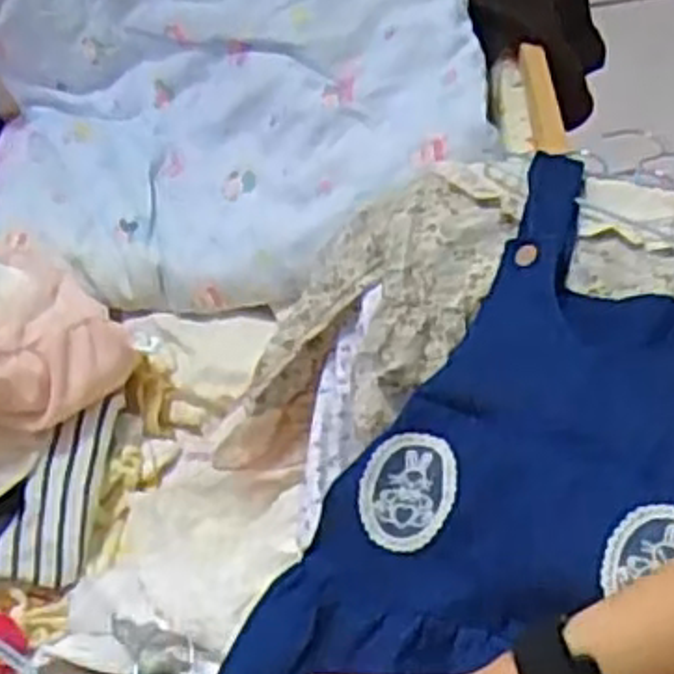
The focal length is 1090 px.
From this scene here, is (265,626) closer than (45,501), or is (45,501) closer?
(265,626)

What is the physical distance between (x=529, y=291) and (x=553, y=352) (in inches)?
1.92

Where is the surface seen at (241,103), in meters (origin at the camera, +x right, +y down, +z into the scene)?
(-0.085, -0.211, 1.000)

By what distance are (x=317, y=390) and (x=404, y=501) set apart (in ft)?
0.468

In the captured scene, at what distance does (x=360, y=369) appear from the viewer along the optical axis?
2.372 ft

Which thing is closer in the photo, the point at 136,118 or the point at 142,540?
the point at 142,540

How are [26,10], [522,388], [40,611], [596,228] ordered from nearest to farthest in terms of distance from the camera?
1. [522,388]
2. [596,228]
3. [40,611]
4. [26,10]

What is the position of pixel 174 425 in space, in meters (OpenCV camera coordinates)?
(-0.142, 0.078, 0.978)

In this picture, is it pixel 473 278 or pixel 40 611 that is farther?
pixel 40 611

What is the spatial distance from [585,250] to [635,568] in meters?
0.235

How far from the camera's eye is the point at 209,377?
3.142ft

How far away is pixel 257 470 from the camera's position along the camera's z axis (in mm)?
821

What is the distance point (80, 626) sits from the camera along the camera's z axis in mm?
849

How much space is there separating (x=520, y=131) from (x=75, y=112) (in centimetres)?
51.1

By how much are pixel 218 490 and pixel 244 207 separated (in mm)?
261

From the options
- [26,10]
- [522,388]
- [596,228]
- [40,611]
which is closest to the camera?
[522,388]

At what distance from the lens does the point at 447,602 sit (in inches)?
24.77

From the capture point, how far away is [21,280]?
926mm

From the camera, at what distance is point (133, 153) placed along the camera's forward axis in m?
1.111

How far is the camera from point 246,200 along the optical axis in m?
0.981

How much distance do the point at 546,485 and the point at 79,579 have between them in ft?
1.432

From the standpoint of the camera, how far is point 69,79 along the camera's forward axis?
1178mm

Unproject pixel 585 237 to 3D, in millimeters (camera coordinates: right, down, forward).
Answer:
(165, -66, 714)
